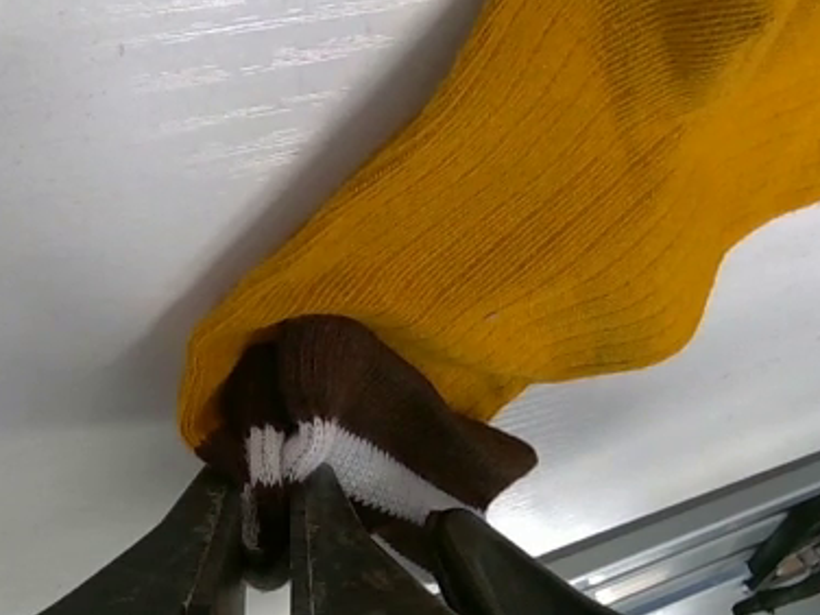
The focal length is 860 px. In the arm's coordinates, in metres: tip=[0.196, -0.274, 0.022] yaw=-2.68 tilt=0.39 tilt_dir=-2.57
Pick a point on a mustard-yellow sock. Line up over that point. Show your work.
Mustard-yellow sock: pixel (738, 27)
Where the gripper would land: (245, 414)
Error right in the picture ≈ 0.075 m
Error up in the picture ≈ 0.065 m
Picture right, in the arm's axes = (cos(yaw), sin(yaw)) = (cos(-2.68), sin(-2.68)) = (-0.895, -0.445)
Picture up, in the arm's axes = (-sin(yaw), cos(yaw)) = (0.445, -0.895)
Move = error right * picture right + error up * picture up = 0.075 * (-0.895, -0.445) + 0.065 * (0.445, -0.895) = (-0.038, -0.092) m
New position = tip + move = (0.196, -0.274) + (-0.038, -0.092) = (0.158, -0.366) m
Distance to move = sqrt((-0.038)^2 + (-0.092)^2) = 0.100 m
Lined up to begin with (within 0.02 m)? 0.100 >= 0.02, so no
